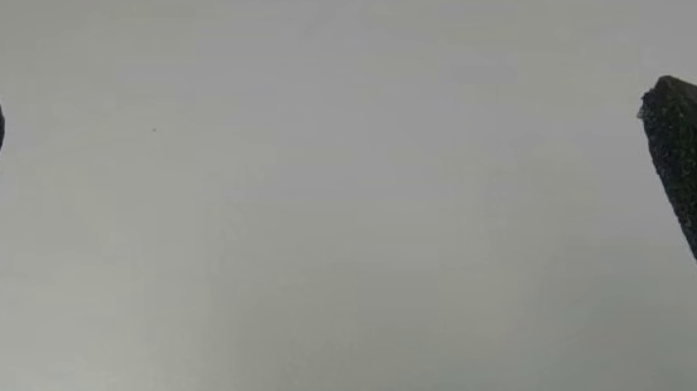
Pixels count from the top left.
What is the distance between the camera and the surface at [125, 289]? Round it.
around 26 cm
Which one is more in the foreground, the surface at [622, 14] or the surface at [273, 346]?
the surface at [273, 346]
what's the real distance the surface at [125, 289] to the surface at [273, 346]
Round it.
around 5 cm
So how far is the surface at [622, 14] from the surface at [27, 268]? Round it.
around 25 cm
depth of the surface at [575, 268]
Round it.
around 26 cm
